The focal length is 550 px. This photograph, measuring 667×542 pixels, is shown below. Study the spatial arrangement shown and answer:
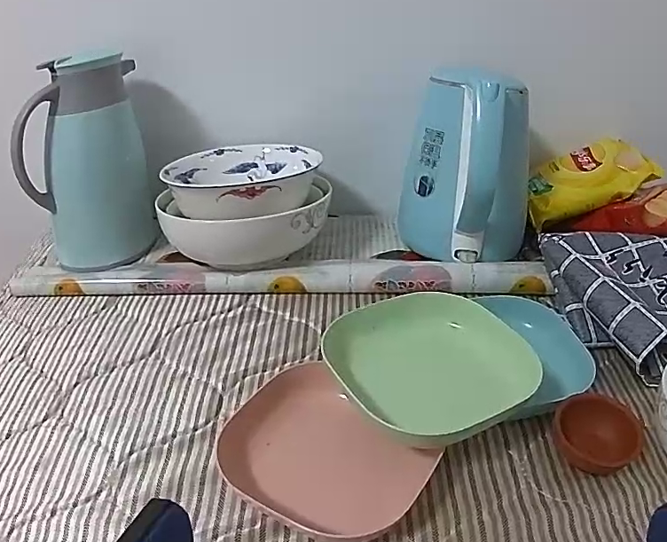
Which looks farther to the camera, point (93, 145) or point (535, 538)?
point (93, 145)

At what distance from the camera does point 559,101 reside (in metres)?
0.651

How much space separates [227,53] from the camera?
628 mm

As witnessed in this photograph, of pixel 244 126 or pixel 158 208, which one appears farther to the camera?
pixel 244 126

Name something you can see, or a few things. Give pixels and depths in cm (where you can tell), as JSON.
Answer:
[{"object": "pink plate", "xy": [324, 455], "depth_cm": 37.2}, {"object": "blue kettle", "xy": [466, 167], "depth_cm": 52.5}, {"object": "blue plate", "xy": [550, 344]}, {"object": "green plate", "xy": [430, 366], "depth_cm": 40.7}, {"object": "teal thermos jug", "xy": [93, 162], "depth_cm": 55.3}]

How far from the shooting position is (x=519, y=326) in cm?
48.7

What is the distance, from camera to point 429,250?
0.592 m

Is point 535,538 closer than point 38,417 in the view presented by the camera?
Yes

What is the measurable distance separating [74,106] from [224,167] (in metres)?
0.207

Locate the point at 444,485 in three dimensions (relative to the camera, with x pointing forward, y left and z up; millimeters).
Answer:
(352, -75, -149)

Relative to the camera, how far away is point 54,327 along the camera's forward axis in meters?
0.519

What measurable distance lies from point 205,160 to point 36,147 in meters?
0.256

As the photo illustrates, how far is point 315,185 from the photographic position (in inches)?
25.30

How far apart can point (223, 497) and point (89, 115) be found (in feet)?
1.372

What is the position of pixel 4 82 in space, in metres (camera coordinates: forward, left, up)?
(0.626, 0.461, 0.272)

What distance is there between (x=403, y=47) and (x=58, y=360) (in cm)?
51.5

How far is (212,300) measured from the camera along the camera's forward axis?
551 mm

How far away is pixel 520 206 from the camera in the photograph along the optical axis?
58.1 cm
